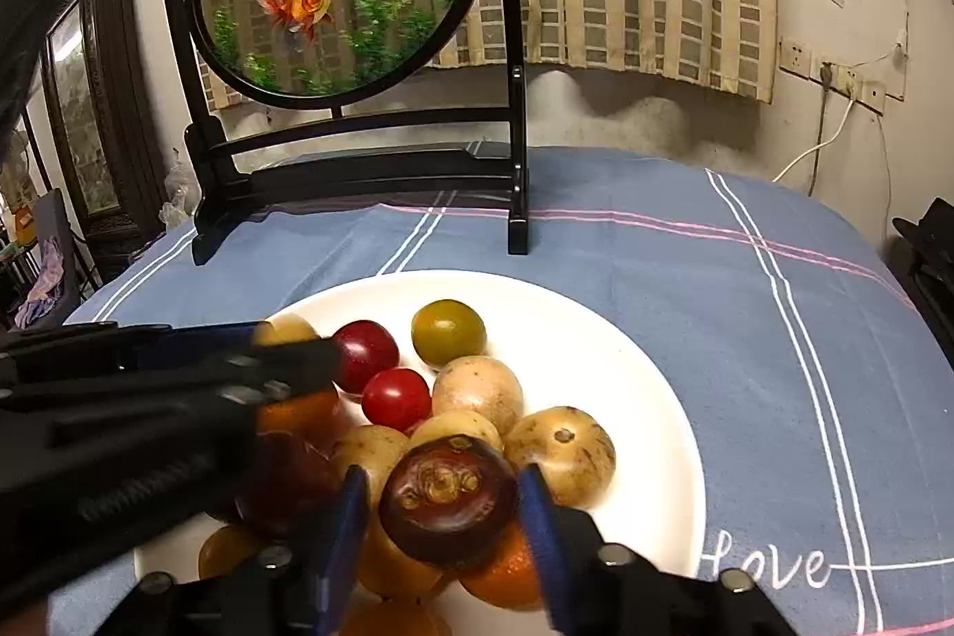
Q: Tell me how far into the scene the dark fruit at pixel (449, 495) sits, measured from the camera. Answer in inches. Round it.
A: approx. 4 inches
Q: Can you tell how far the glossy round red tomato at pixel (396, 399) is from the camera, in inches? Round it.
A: approx. 7 inches
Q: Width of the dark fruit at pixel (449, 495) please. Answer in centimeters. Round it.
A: approx. 4 centimeters
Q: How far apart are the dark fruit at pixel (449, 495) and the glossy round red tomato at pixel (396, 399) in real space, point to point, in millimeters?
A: approx. 79 millimeters
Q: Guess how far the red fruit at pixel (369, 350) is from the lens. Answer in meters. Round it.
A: approx. 0.20 meters
